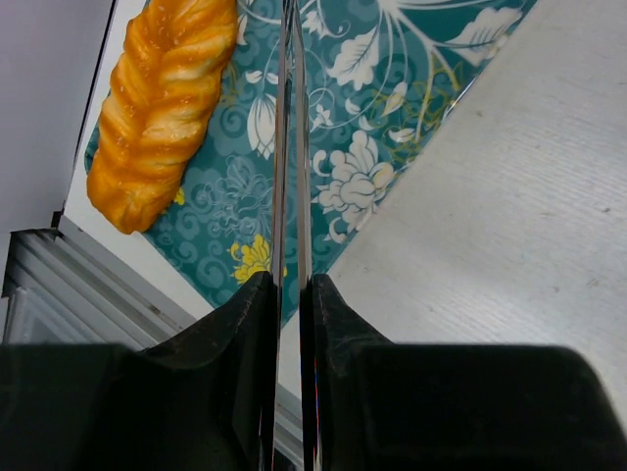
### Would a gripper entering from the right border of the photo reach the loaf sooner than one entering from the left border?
No

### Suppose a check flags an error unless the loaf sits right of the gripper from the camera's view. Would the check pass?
No

